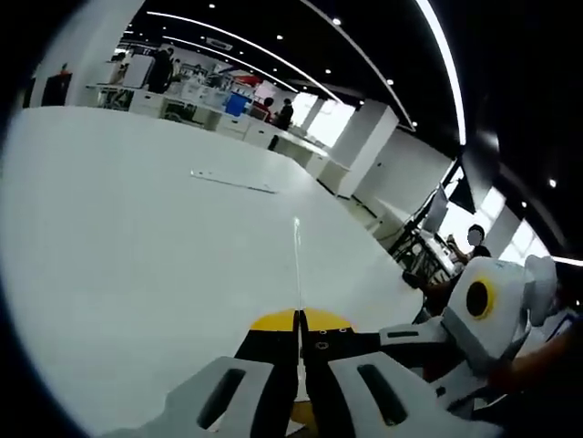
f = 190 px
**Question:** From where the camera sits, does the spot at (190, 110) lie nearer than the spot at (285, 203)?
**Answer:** no

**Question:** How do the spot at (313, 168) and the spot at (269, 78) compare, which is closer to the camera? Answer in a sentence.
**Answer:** Between the spot at (313, 168) and the spot at (269, 78), the one that comes first in depth is the spot at (313, 168).

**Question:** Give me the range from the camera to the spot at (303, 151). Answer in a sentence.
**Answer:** The distance from the camera to the spot at (303, 151) is 3.32 metres.

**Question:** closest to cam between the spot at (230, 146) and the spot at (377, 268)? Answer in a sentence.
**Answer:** The spot at (230, 146) and the spot at (377, 268) differ in depth, and the closer of them is the spot at (377, 268).

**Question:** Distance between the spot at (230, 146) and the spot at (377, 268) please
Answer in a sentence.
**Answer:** From the spot at (230, 146) to the spot at (377, 268) it is 0.83 metres.

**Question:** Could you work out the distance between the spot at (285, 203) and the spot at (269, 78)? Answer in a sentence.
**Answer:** The actual distance between the spot at (285, 203) and the spot at (269, 78) is close to 6.79 metres.

